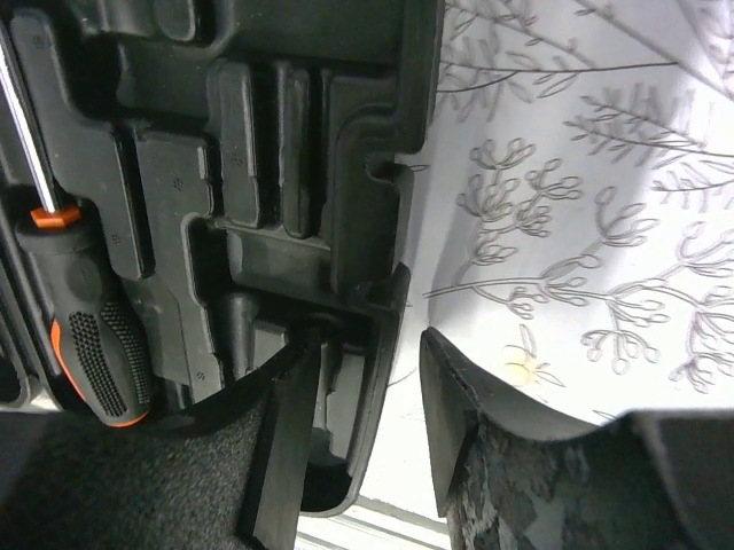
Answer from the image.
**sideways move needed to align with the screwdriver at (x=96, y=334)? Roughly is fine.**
From here, 9 cm to the left.

